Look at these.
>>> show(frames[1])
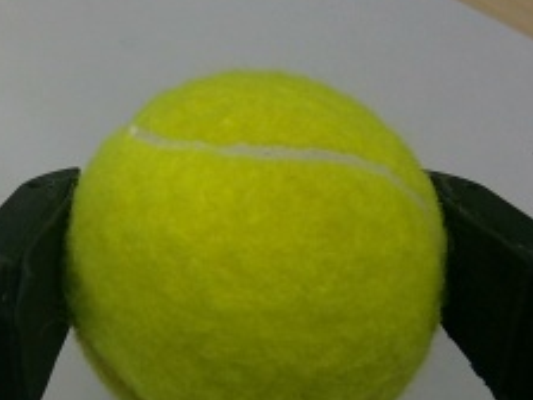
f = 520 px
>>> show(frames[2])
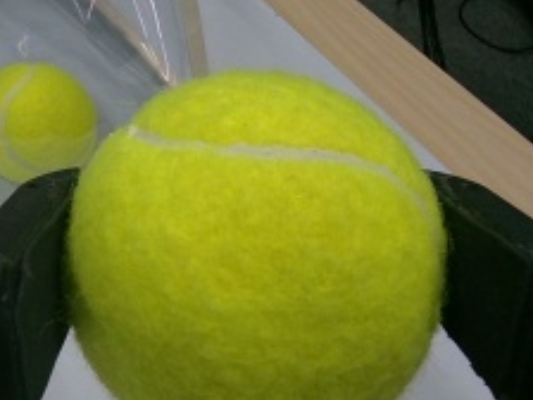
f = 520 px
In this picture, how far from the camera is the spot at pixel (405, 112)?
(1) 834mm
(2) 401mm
2
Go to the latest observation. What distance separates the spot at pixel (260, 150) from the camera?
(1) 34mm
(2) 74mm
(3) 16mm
2
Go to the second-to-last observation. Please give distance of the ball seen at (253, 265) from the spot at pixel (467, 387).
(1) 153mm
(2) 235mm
1
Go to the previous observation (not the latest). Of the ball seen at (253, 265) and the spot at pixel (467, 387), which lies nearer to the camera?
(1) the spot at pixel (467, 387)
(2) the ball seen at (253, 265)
2
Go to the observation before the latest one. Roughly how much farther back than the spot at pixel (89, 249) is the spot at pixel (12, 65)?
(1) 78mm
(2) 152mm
2
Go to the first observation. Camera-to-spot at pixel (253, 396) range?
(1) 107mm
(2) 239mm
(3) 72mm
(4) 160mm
3
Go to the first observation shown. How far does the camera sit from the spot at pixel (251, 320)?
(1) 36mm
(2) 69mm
2
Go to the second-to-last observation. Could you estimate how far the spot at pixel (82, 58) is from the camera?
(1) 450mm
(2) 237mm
2
